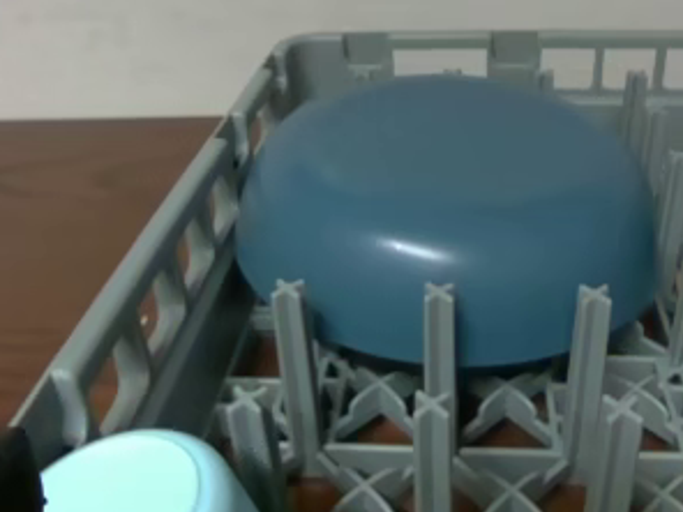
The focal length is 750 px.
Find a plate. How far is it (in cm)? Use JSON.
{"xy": [444, 220], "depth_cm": 28.8}
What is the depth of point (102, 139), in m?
0.589
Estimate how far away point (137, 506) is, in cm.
16.5
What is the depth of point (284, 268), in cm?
29.9
